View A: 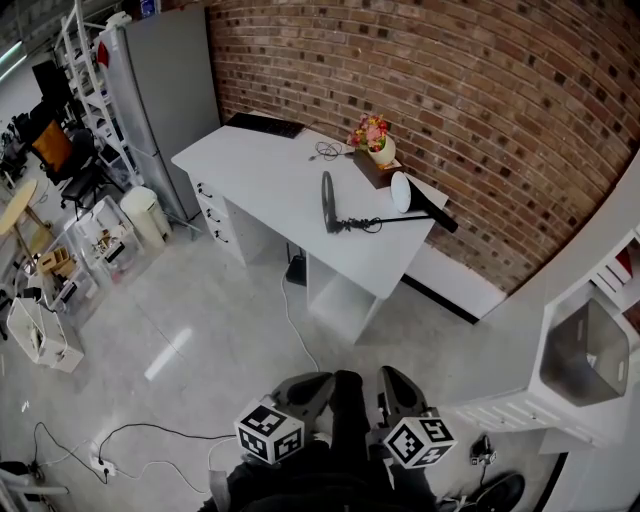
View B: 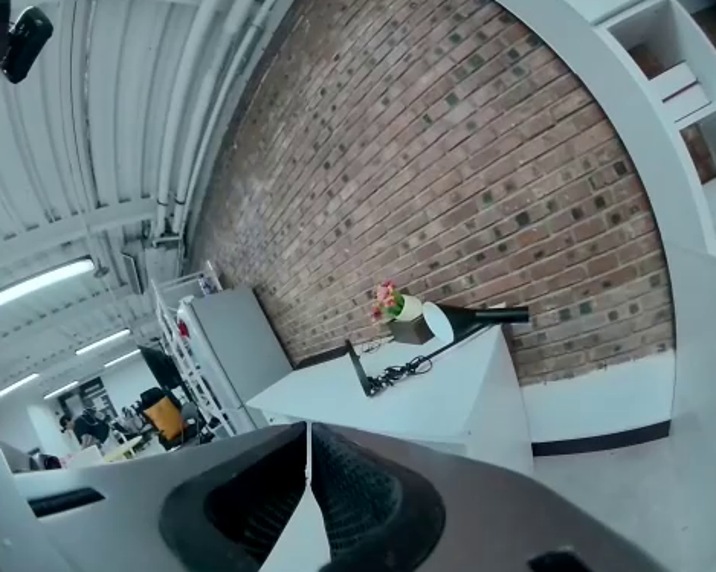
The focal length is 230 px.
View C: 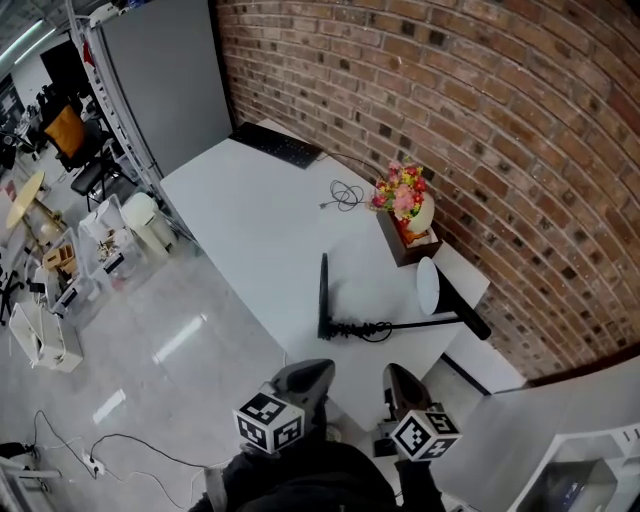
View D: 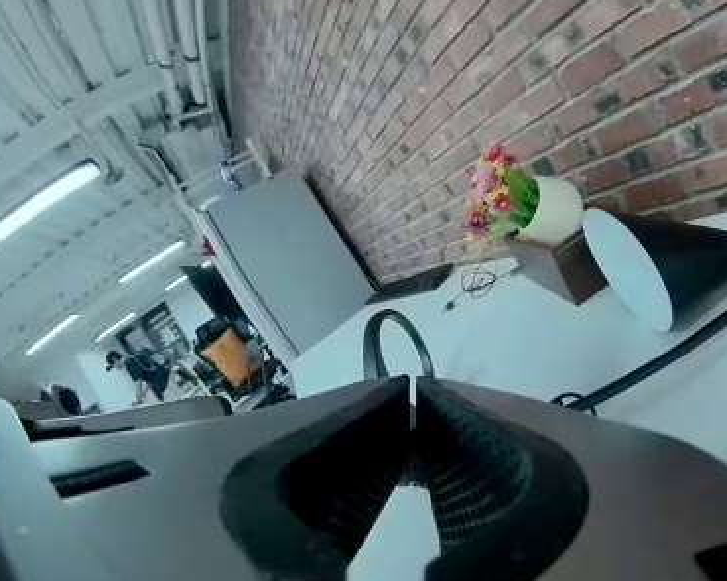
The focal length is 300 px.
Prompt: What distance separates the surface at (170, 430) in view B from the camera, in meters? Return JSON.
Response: {"answer_m": 1.83}

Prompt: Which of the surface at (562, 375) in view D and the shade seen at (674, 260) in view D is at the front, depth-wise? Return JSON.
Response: {"answer": "shade seen at (674, 260) in view D"}

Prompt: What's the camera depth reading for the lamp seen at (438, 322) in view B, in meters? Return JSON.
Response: {"answer_m": 0.72}

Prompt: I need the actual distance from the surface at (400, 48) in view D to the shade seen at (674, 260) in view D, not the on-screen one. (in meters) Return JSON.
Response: {"answer_m": 0.72}

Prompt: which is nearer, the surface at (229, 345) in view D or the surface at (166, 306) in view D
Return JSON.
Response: {"answer": "surface at (229, 345) in view D"}

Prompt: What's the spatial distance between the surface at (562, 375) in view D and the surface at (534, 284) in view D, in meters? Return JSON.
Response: {"answer_m": 0.25}

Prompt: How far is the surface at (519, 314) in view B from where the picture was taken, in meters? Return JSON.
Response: {"answer_m": 0.60}

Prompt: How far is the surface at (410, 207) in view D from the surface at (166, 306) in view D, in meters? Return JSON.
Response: {"answer_m": 5.68}

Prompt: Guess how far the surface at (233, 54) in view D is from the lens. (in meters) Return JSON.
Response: {"answer_m": 1.49}

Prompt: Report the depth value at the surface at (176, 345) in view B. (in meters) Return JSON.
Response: {"answer_m": 2.08}

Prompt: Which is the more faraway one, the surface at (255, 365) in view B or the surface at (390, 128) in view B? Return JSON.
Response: {"answer": "surface at (255, 365) in view B"}

